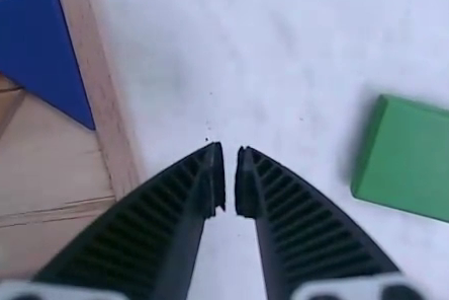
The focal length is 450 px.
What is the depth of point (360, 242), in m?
0.092
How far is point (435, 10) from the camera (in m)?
0.144
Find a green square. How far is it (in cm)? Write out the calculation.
Pixel: (425, 157)
Edge pixels: (406, 211), (435, 107)
Apparent size = √((435 − 406)² + (211 − 107)²) = 108 px
Real size ≈ 3.6 cm
Depth = focal length × real size ÷ apparent size = 450 × 3.6 ÷ 108 = 15.0 cm
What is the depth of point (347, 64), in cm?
14.9
